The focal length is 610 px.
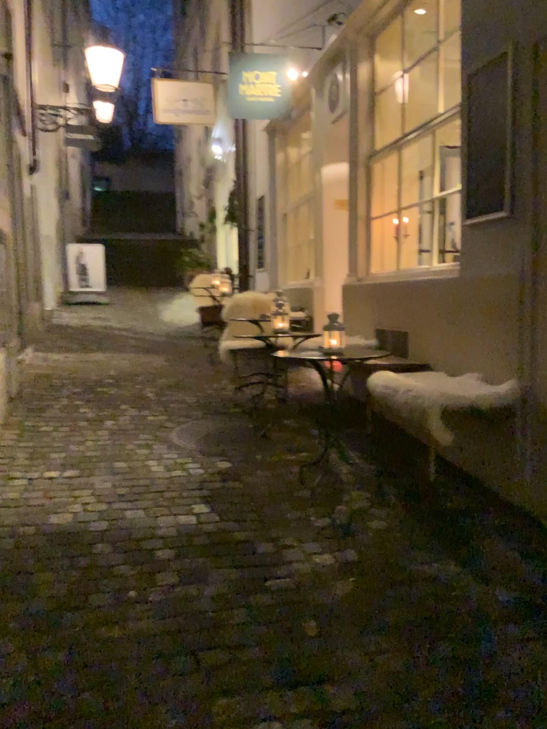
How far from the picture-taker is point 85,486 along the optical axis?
3166mm

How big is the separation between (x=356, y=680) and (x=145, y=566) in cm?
96

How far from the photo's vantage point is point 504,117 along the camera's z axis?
2.91m

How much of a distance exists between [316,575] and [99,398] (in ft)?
9.56

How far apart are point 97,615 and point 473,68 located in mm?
3087

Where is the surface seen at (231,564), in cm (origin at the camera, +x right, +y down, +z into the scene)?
(-17, 85, 249)

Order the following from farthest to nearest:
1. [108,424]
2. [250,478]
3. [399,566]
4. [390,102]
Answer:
[390,102]
[108,424]
[250,478]
[399,566]

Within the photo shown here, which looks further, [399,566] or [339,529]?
[339,529]

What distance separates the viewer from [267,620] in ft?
6.99

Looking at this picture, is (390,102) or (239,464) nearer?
(239,464)

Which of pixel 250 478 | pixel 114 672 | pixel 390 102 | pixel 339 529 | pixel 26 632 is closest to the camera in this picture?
pixel 114 672

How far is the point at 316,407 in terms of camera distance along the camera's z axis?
15.6 ft

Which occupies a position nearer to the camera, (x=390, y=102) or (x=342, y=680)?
(x=342, y=680)

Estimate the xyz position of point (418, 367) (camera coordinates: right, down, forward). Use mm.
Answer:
(954, 71, 3953)

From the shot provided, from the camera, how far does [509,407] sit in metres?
2.90

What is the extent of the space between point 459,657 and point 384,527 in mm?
899

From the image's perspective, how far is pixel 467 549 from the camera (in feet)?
8.43

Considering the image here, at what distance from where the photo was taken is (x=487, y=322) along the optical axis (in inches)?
124

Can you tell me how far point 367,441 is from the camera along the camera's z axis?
12.8ft

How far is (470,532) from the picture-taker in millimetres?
2711

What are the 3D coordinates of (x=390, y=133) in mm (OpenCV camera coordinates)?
(908, -1715, 4672)

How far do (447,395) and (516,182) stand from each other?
1.06 metres

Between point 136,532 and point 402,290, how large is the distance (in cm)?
242
